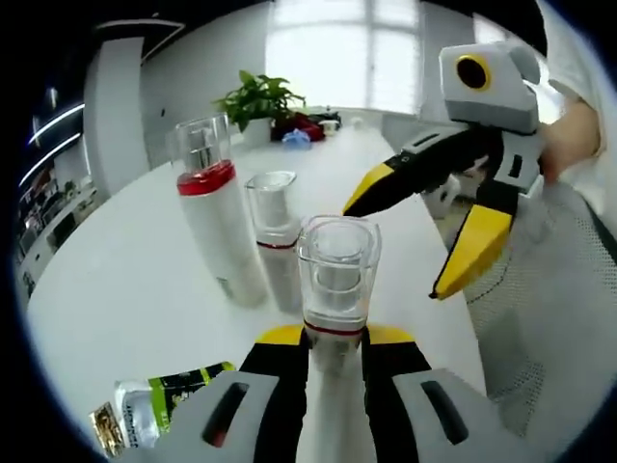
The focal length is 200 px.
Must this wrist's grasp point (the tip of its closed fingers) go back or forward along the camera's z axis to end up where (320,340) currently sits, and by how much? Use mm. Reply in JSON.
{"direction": "back", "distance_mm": 34}

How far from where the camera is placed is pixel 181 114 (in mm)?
1804

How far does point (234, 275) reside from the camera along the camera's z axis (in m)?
0.150

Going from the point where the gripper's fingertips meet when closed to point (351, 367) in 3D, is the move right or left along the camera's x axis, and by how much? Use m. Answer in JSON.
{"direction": "right", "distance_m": 0.021}

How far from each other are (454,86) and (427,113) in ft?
7.373

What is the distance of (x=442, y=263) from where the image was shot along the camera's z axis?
0.760ft

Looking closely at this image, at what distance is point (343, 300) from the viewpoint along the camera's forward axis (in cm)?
7.5

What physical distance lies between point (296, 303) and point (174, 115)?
312.9cm

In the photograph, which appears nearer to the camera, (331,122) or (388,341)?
(388,341)

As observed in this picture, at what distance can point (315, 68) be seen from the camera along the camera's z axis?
159.8 centimetres

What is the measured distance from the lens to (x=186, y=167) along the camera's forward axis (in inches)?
3.94

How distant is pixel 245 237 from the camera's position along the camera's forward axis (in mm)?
147

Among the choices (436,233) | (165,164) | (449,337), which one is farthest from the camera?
(165,164)

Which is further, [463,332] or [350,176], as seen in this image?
[350,176]

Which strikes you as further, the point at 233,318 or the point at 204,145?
the point at 233,318

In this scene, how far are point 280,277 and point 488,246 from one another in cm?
12.8

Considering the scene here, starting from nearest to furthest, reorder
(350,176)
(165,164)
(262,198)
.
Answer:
(262,198), (350,176), (165,164)

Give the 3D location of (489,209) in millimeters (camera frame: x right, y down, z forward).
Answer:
(83, -14, 80)

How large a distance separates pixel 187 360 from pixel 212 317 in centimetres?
5.3

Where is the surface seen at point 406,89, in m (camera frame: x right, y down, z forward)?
(0.830, -1.584, 1.635)

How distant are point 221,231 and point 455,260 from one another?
138mm

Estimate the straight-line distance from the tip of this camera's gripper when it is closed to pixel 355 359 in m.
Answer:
0.056

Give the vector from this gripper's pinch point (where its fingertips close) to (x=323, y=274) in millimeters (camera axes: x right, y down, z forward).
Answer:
(1, -38, -56)

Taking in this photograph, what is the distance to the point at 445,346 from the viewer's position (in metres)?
0.143

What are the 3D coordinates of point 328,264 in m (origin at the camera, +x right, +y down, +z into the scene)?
(0.000, 0.009, 0.065)

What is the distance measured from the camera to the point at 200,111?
5.985ft

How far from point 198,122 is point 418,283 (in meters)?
0.248
